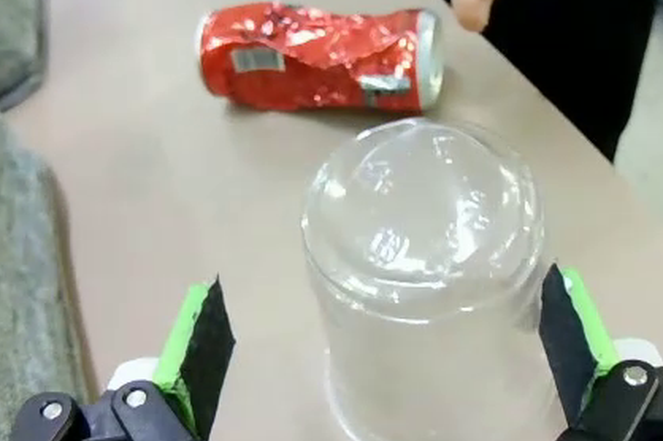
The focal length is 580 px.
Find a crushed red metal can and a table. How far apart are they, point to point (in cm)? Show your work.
Crushed red metal can: pixel (316, 57), depth: about 28.3 cm
Table: pixel (213, 187), depth: about 28.9 cm
Difference across the image: about 8.3 cm
Depth difference = 28.9 - 28.3 = 0.6 cm
Straight-line distance = sqrt(difference across the image^2 + depth difference^2) = sqrt(8.3^2 + 0.6^2) = 8.3 cm
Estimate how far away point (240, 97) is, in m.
0.32
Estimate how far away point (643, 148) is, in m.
1.36
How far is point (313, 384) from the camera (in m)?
0.21
